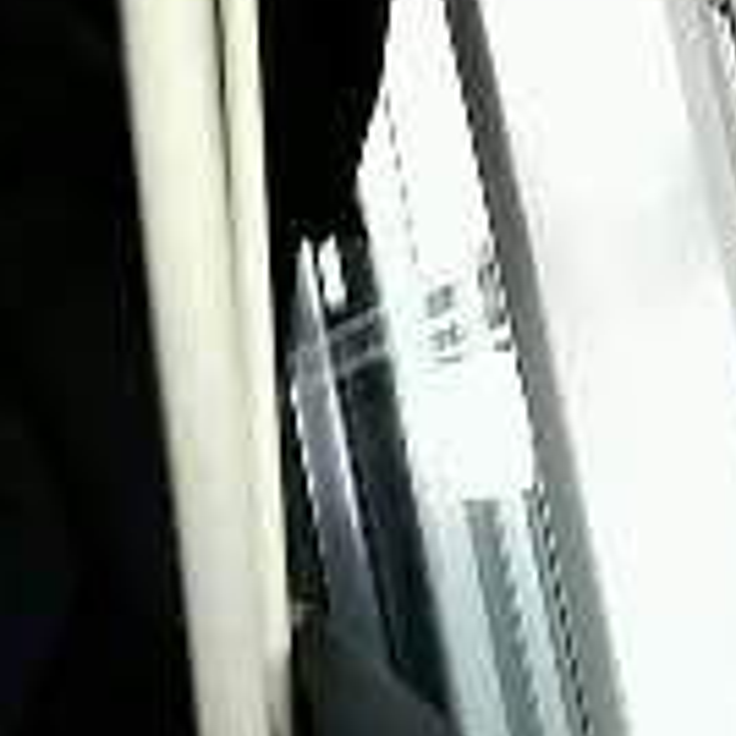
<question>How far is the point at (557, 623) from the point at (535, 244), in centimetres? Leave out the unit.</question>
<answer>9.7</answer>
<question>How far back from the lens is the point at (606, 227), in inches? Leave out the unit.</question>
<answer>14.2</answer>
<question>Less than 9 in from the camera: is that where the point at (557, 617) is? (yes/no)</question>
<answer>no</answer>
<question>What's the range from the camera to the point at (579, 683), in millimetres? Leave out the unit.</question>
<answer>330</answer>
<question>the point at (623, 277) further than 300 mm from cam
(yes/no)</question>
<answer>yes</answer>
